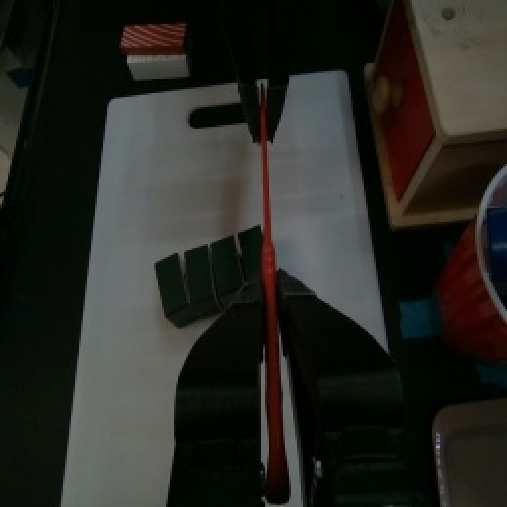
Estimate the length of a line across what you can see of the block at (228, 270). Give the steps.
Real size ~ 2.2 cm
Edges: (214, 273), (240, 269)
Size in the image = sqrt((240 - 214)**2 + (273 - 269)**2) = 26 px
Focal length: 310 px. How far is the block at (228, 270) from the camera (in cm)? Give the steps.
Depth = focal length * real size / size in the image = 310 * 2.2 / 26 = 26.2 cm
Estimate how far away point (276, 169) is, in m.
0.338
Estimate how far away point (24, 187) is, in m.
0.361
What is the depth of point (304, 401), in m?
0.107
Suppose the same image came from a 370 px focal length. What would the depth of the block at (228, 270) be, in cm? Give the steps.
Depth = focal length * real size / size in the image = 370 * 2.2 / 26 = 31.3 cm
